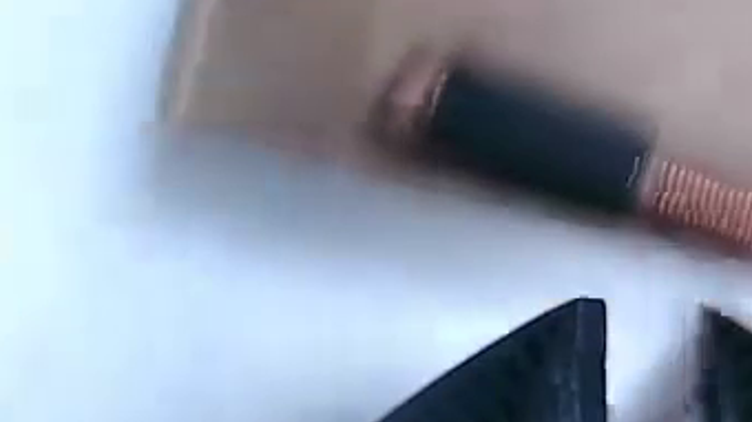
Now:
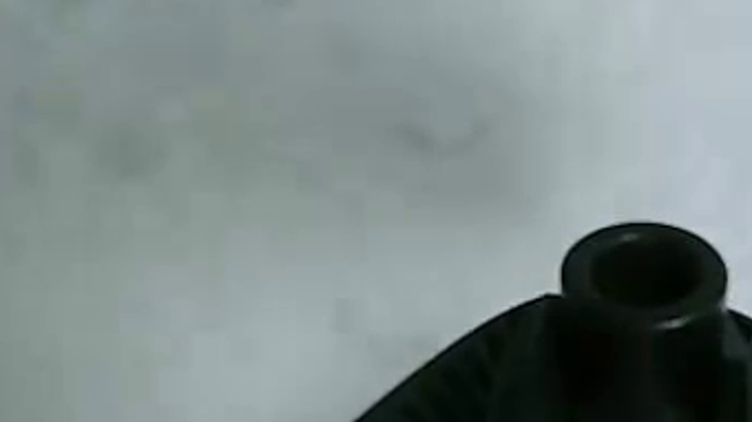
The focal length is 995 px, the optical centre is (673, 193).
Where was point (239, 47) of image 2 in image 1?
out of view
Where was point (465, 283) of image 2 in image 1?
out of view
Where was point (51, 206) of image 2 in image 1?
out of view
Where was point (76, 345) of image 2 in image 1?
out of view
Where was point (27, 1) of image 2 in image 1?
out of view
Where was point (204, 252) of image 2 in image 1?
out of view
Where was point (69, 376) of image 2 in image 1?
out of view
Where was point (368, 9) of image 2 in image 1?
out of view
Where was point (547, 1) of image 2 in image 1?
out of view
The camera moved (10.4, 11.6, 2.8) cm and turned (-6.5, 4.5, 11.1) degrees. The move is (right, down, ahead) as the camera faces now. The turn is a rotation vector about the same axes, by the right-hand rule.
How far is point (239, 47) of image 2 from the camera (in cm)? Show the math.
In image 1: out of view, so can't triangulate
Depth by eye ≈ 16.7 cm
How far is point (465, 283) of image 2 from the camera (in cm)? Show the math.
In image 1: out of view, so can't triangulate
Depth by eye ≈ 17.1 cm
